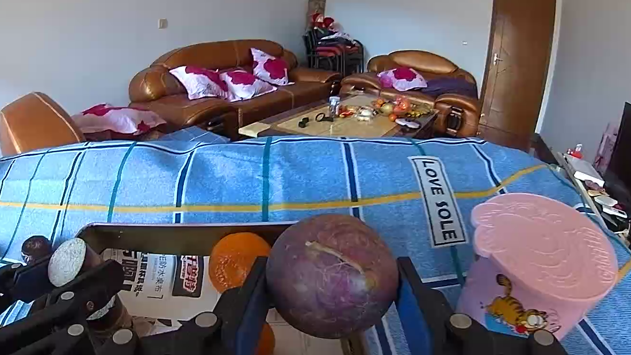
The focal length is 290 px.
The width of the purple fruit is 4.3 cm.
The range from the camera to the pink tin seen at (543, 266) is 11.7 cm.
